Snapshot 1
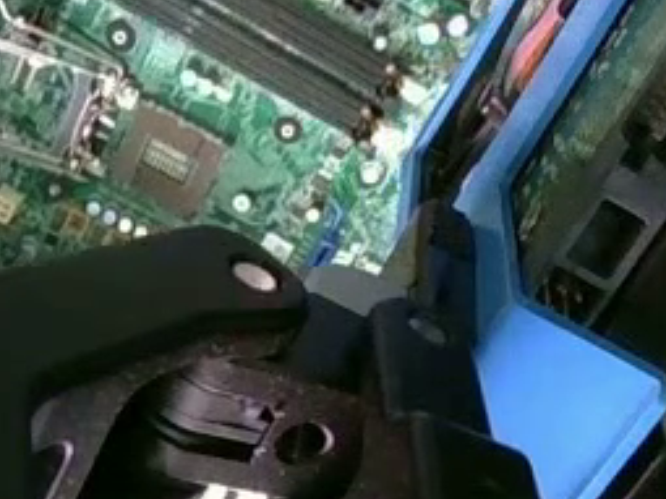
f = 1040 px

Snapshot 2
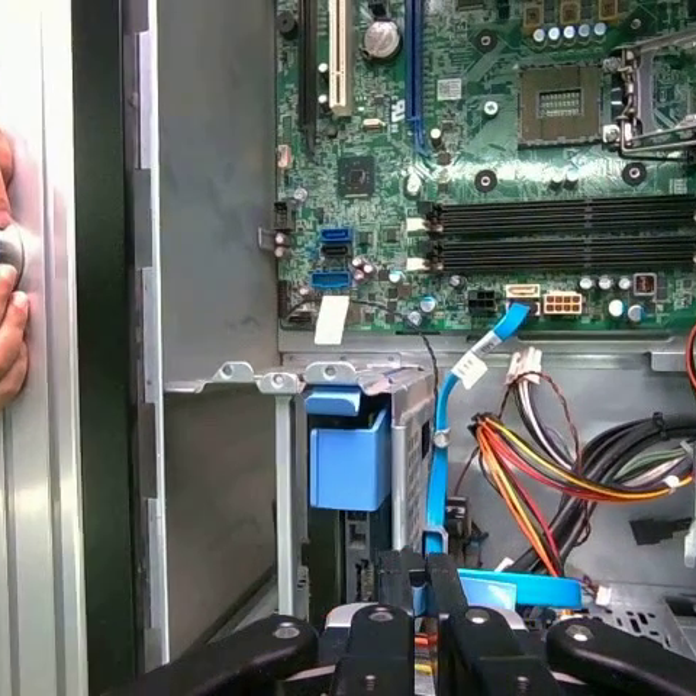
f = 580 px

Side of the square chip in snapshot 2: right.
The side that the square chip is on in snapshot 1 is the left.
